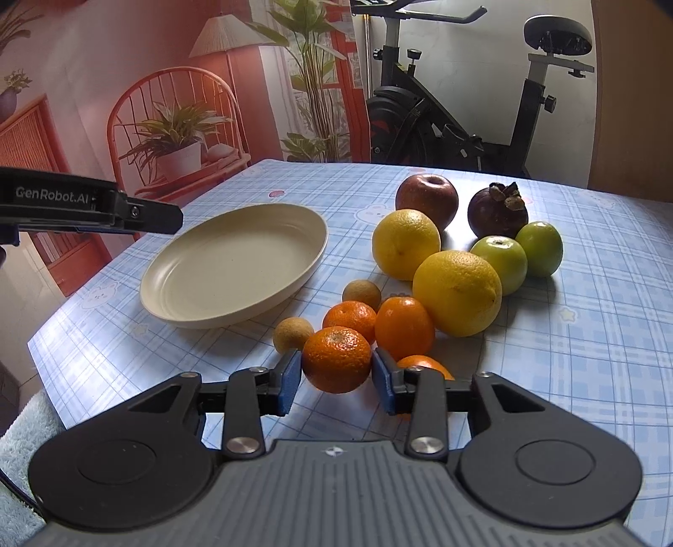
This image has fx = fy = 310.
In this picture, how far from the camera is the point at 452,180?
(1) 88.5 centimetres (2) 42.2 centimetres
(2) 42.2 centimetres
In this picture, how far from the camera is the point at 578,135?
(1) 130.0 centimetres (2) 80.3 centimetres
(2) 80.3 centimetres
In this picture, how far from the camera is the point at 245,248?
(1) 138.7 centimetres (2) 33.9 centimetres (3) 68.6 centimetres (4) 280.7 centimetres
(2) 33.9 centimetres
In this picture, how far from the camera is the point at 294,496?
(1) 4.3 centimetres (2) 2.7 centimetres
(1) 4.3 centimetres
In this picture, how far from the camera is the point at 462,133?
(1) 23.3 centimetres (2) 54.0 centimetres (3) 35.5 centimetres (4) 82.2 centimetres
(4) 82.2 centimetres
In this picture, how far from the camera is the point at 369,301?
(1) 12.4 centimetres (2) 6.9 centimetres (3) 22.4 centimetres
(3) 22.4 centimetres
